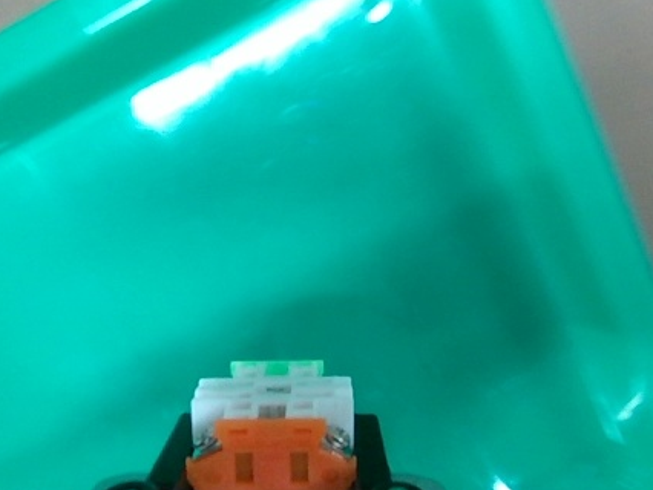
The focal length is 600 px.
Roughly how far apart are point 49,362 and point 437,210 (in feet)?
0.487

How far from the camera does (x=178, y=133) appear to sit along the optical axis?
19.3 centimetres

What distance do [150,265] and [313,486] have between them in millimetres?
104

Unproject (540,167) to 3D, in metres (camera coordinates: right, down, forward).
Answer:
(0.065, -0.023, 0.180)

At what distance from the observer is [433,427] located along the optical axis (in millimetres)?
222

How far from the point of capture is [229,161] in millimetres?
196

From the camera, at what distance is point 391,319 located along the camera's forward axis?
0.211 meters

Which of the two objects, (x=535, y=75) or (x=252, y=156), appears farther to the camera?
(x=252, y=156)

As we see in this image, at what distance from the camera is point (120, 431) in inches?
8.69

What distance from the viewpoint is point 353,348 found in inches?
8.39

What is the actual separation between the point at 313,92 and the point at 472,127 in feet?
0.174

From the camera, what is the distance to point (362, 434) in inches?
5.82

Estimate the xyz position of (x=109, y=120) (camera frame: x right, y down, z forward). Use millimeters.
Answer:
(-71, -41, 192)

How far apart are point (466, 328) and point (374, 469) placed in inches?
3.58

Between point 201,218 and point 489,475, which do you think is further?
point 489,475

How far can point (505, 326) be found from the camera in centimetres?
21.1

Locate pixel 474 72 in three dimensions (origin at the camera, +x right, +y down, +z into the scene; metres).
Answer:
(0.046, -0.054, 0.184)

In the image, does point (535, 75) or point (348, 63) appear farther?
point (348, 63)

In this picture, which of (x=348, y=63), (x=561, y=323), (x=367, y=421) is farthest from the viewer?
(x=561, y=323)

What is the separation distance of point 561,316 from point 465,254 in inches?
1.59

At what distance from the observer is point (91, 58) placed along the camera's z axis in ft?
0.556

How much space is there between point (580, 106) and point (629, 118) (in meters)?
0.039

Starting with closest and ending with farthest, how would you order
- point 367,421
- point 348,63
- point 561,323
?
point 367,421 < point 348,63 < point 561,323
